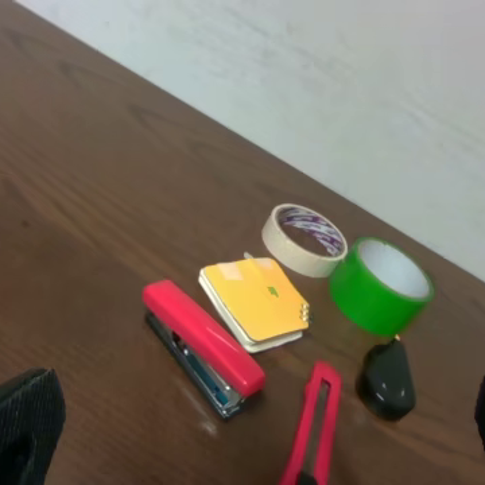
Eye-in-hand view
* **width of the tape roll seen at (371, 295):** 0.08 metres.
